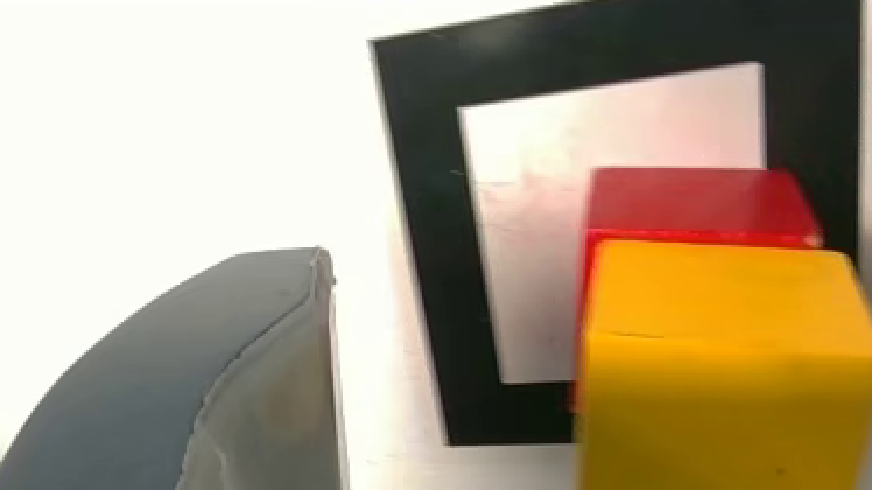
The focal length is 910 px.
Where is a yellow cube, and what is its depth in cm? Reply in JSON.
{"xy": [726, 397], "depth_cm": 13.1}
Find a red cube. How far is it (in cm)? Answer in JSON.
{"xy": [698, 208], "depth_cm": 17.2}
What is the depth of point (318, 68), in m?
0.210
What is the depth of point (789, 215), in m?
0.165
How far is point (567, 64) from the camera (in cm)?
19.3
